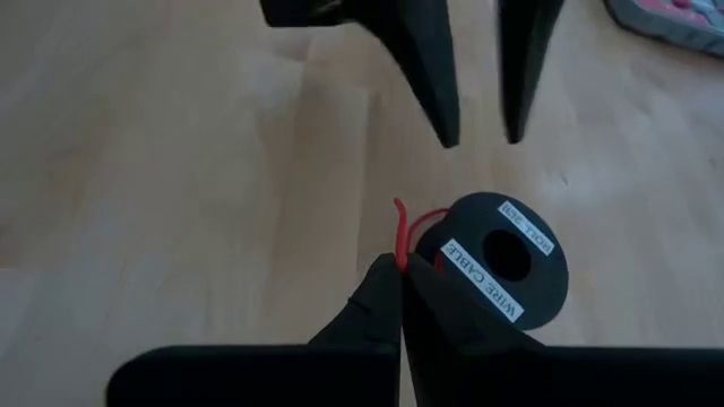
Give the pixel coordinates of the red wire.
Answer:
[402, 235]

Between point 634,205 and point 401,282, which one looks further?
point 634,205

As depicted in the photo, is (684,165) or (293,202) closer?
(293,202)

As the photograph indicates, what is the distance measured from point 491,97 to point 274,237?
194mm

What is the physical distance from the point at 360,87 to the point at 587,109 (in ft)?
0.650

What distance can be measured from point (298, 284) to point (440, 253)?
0.221ft

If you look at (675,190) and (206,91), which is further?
(675,190)

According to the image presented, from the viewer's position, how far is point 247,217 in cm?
18.0

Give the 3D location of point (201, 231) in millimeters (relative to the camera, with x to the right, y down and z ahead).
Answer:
(-76, 12, 171)

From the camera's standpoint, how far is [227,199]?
181mm

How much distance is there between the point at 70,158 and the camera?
0.169m

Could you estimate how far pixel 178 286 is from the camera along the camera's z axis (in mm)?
157

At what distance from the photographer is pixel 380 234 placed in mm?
196

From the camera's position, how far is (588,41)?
355 mm

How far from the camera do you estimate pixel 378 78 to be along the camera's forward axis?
0.250 m

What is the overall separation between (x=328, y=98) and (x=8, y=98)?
0.158 m

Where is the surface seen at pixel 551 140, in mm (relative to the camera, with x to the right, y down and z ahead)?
(138, -48, 271)

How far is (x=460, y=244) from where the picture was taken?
0.555ft
